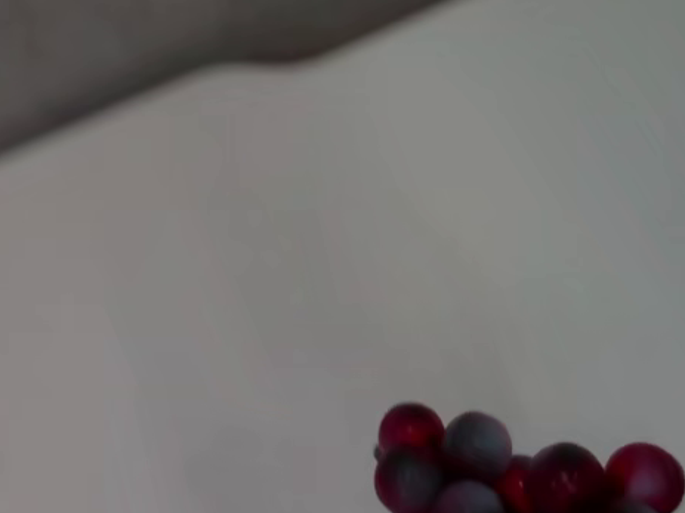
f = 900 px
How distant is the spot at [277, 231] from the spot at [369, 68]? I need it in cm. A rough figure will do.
11 cm or so.
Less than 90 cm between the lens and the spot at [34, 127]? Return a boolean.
True
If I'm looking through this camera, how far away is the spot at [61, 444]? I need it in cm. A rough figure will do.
I'd estimate 38 cm.
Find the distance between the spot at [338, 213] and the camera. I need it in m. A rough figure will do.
Looks like 0.41 m.
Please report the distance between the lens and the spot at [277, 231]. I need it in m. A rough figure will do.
I'd say 0.41 m.
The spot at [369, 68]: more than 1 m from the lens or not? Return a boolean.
False
